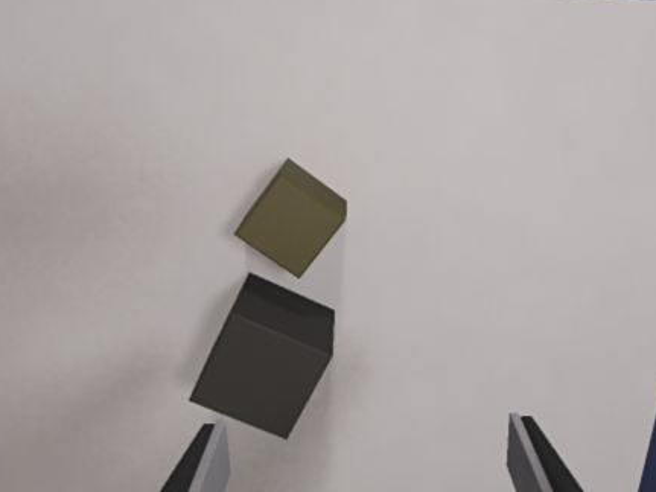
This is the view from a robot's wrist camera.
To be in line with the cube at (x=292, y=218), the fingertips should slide 2.5 centimetres left.
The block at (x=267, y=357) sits 7.9 centimetres from the gripper's fingertips.
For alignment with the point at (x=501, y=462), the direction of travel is right.
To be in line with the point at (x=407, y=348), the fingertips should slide 1.8 centimetres right.
